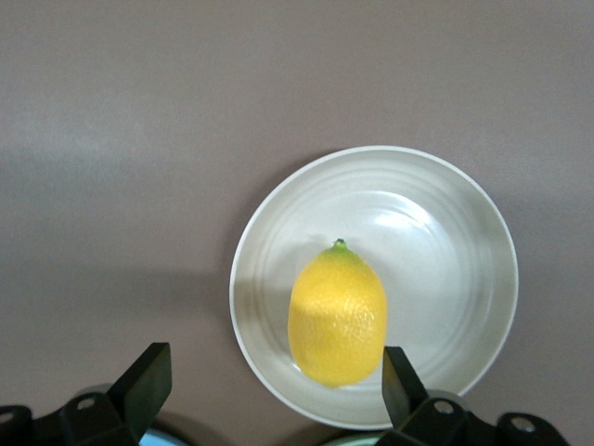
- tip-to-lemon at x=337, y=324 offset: right by 0.03 m, then up by 0.00 m, then forward by 0.04 m
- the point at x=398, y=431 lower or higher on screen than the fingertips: lower
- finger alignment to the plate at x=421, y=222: right by 0.10 m, then up by 0.06 m
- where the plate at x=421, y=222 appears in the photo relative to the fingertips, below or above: above
